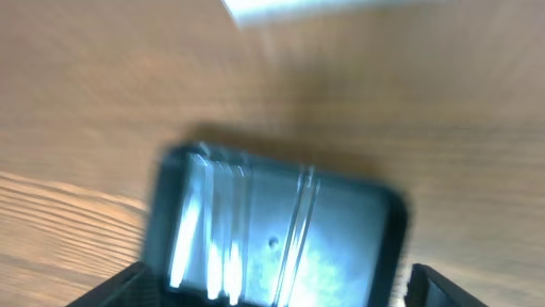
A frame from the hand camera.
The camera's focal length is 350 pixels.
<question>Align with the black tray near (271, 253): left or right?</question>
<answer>Left</answer>
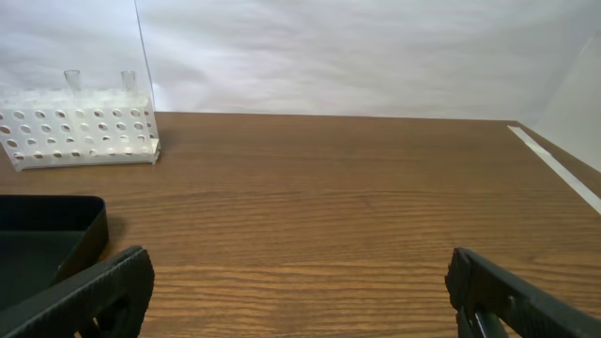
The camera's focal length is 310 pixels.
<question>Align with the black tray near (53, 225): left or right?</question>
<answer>Left</answer>
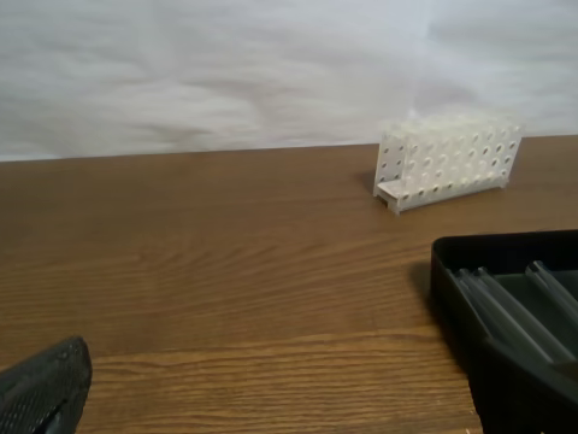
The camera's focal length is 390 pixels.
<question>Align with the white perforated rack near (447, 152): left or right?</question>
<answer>Right</answer>
